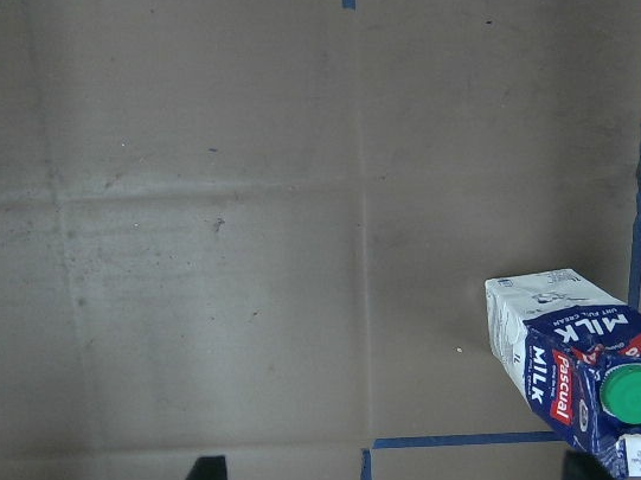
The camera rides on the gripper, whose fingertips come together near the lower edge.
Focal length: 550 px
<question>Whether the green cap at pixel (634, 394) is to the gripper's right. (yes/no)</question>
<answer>Yes</answer>
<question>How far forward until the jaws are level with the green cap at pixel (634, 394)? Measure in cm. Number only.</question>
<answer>13.0</answer>
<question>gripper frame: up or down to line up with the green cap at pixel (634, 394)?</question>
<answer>down</answer>
